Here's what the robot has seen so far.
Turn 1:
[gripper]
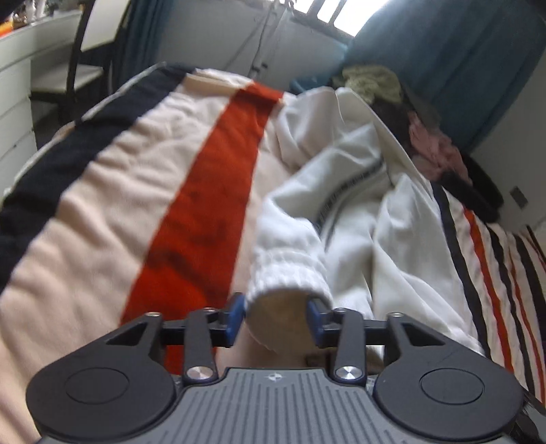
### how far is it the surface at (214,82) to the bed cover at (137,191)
36.5 centimeters

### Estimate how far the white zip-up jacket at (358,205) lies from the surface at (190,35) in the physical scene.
167.5 centimeters

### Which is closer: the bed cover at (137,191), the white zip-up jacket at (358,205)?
the bed cover

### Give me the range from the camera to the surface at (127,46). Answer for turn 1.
110.3 centimeters

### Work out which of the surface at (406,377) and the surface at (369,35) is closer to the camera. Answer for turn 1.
the surface at (406,377)

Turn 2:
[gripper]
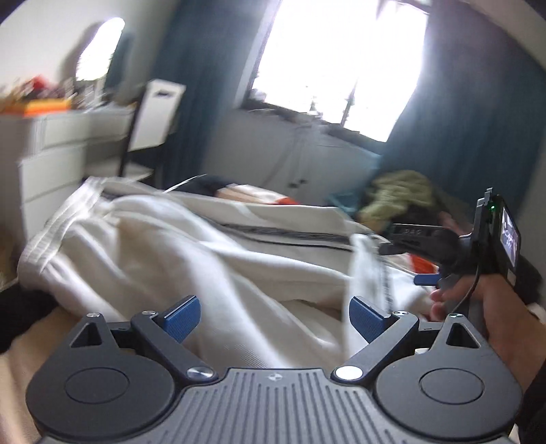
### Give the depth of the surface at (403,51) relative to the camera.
136.1 centimeters

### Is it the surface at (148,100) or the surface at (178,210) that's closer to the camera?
the surface at (178,210)

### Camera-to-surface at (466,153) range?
140.2 centimeters

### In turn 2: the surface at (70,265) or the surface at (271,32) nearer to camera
the surface at (70,265)

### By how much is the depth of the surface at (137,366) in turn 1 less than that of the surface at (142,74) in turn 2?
142.4 centimeters

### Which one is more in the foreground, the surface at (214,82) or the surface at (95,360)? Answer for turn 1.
the surface at (95,360)

